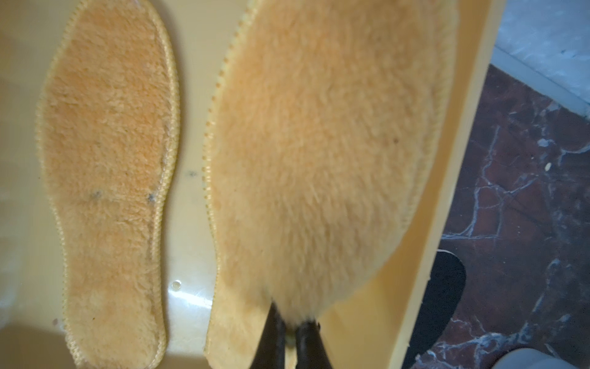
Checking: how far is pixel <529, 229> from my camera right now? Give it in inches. 7.9
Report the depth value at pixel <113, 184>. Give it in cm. 12.5
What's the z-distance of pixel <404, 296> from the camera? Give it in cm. 10.1
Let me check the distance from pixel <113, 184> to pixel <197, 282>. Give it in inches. 3.2
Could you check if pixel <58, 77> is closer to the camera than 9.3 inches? yes
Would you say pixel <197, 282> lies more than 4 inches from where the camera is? yes
